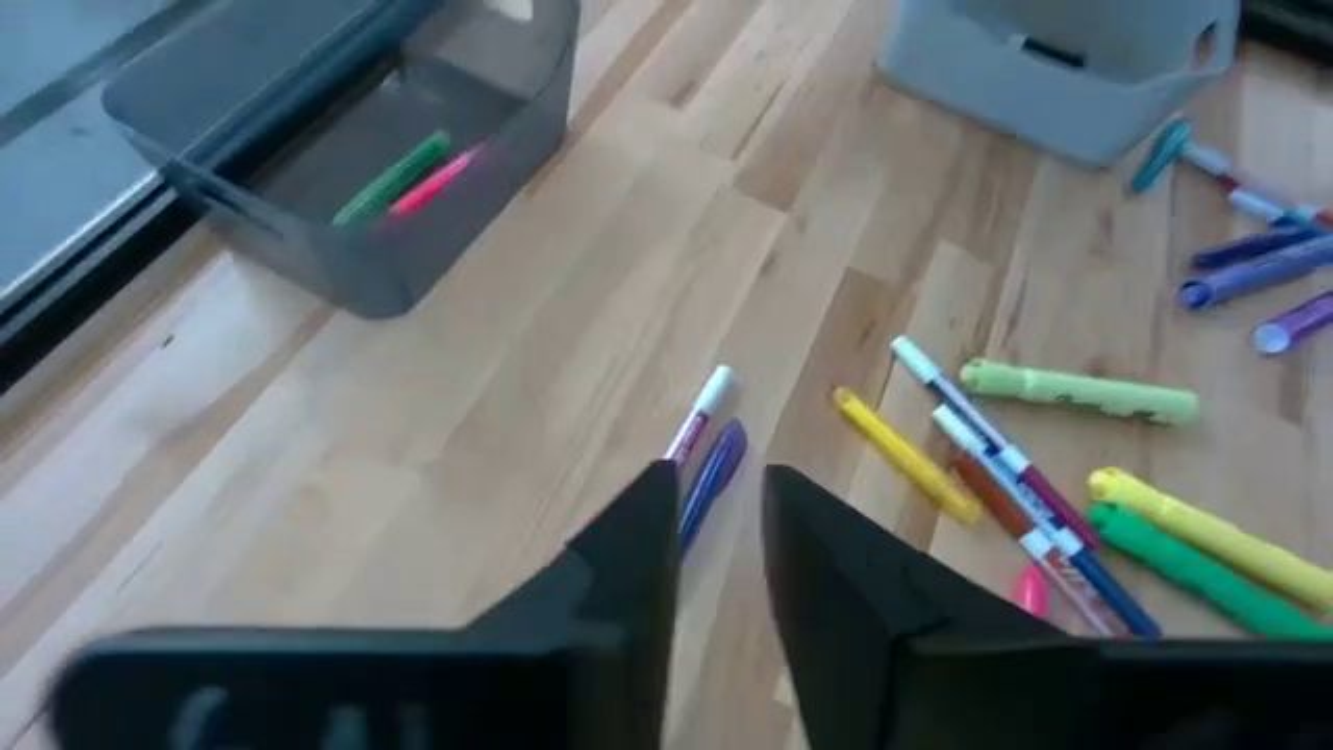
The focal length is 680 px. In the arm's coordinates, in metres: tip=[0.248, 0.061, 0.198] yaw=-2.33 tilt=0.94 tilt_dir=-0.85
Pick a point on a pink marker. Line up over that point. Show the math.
Pink marker: pixel (705, 407)
Spot straight below the gripper: (640, 693)
Offset right in the picture ≈ 0.026 m
Offset up in the picture ≈ 0.124 m
Picture right, in the arm's axes = (cos(yaw), sin(yaw)) = (cos(-2.33), sin(-2.33)) = (-0.688, -0.725)
Picture up, in the arm's axes = (-sin(yaw), cos(yaw)) = (0.725, -0.688)
Move = offset right × picture right + offset up × picture up = 0.026 × (-0.688, -0.725) + 0.124 × (0.725, -0.688) = (0.072, -0.104) m
Target = tip + move = (0.248, 0.061) + (0.072, -0.104) = (0.320, -0.043) m
Length of the move = √(0.072² + (-0.104)²) = 0.126 m
Lined up to begin with (within 0.02 m)? 0.126 ≥ 0.02, so no
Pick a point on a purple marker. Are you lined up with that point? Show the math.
Purple marker: pixel (1271, 344)
Spot straight below the gripper: (640, 693)
Offset right in the picture ≈ 0.359 m
Offset up in the picture ≈ 0.187 m
Picture right, in the arm's axes = (cos(yaw), sin(yaw)) = (cos(-2.33), sin(-2.33)) = (-0.688, -0.725)
Picture up, in the arm's axes = (-sin(yaw), cos(yaw)) = (0.725, -0.688)
Move = offset right × picture right + offset up × picture up = 0.359 × (-0.688, -0.725) + 0.187 × (0.725, -0.688) = (-0.111, -0.389) m
Target = tip + move = (0.248, 0.061) + (-0.111, -0.389) = (0.137, -0.328) m
Length of the move = √((-0.111)² + (-0.389)²) = 0.405 m
Lined up (within 0.02 m)? 0.405 ≥ 0.02, so no
